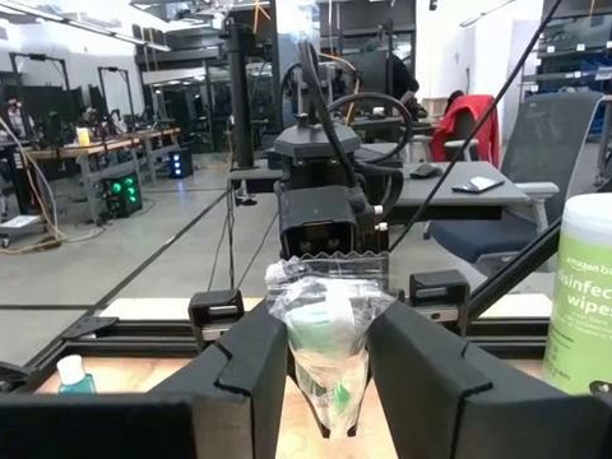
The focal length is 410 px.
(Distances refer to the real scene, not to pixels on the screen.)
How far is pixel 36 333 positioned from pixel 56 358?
230.4cm

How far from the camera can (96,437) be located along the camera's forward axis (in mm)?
35

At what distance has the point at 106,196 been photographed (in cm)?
488.7

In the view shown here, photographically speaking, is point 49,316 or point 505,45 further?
point 505,45

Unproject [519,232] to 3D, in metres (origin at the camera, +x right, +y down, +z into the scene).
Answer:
(0.915, 0.014, 1.812)

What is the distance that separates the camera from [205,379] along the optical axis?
61 millimetres

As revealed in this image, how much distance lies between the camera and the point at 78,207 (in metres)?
4.99

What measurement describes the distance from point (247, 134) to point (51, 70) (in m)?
5.22

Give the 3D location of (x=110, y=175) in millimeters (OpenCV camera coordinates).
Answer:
(-2389, -660, 4915)

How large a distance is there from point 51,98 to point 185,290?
3.40 metres

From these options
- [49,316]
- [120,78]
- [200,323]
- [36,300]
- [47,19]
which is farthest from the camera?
[120,78]

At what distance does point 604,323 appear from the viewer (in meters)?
0.41

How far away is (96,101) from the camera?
5.32 metres

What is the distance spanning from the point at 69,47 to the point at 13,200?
2221 mm

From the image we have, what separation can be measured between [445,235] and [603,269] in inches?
63.50

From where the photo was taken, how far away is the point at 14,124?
4.17 m

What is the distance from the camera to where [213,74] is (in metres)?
5.96

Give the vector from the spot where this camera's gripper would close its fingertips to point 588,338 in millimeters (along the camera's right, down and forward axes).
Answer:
(275, 88, 309)

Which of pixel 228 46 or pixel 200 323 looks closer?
pixel 200 323

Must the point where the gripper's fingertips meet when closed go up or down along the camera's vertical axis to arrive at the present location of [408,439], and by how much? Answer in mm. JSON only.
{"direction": "down", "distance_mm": 20}

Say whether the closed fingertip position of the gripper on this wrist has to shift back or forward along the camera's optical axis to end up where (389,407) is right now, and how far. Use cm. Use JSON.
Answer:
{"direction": "back", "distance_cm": 2.1}

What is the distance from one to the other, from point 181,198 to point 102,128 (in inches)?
51.61

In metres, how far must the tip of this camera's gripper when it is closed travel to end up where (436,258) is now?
3.01

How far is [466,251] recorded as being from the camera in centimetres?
180.5

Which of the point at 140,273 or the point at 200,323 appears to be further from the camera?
the point at 140,273

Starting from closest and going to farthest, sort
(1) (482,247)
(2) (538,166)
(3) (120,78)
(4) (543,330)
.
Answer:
(4) (543,330)
(1) (482,247)
(2) (538,166)
(3) (120,78)

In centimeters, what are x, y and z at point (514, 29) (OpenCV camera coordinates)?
(253.7, -243.5, 514.4)
